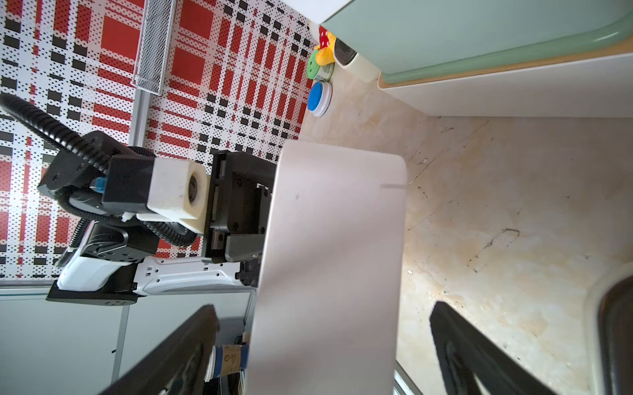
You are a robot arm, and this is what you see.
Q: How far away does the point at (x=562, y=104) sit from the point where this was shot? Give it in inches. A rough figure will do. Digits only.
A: 7
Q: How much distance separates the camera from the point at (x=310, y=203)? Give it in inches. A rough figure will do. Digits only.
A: 3
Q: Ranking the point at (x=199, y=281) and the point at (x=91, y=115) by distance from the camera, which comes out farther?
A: point at (x=91, y=115)
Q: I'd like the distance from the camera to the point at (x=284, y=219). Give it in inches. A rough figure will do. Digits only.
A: 3
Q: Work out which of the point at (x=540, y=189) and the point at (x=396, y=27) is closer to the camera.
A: point at (x=396, y=27)
